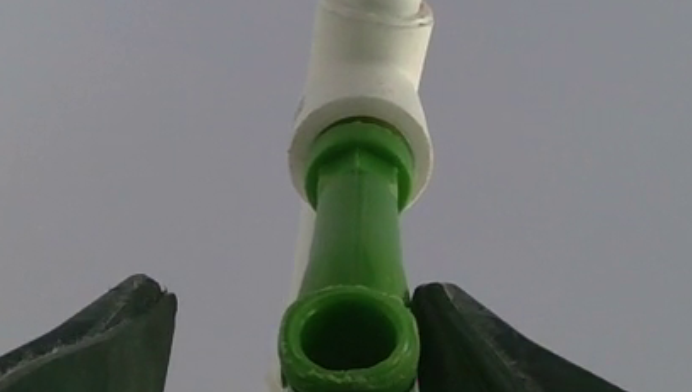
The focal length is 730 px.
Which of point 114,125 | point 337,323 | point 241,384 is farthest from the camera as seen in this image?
point 241,384

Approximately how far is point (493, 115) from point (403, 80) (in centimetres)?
44.6

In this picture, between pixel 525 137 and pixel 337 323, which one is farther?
pixel 525 137

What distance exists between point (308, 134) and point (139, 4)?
1.548 ft

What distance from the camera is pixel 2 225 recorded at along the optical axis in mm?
624

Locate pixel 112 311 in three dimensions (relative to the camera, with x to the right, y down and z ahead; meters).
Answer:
(-0.036, 0.018, 0.109)

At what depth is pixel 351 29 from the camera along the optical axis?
19.7 cm

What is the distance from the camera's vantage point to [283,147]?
636mm

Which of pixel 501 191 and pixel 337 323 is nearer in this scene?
pixel 337 323

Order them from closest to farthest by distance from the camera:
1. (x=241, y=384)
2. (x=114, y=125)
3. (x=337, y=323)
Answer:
(x=337, y=323) < (x=114, y=125) < (x=241, y=384)

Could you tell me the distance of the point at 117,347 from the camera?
0.315ft

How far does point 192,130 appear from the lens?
626mm

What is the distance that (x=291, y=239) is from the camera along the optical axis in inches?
25.68

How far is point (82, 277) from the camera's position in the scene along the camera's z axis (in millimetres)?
639

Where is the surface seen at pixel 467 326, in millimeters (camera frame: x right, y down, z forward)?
(17, 19, 107)

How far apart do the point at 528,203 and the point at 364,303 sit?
21.45 inches

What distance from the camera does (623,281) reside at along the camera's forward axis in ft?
2.187

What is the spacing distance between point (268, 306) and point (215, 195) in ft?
0.369

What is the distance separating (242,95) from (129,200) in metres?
0.136

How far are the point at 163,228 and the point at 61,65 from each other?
0.165 meters

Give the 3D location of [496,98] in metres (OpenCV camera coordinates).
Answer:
(0.127, -0.083, 0.629)

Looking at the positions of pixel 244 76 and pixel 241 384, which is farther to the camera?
pixel 241 384

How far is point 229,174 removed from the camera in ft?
2.087
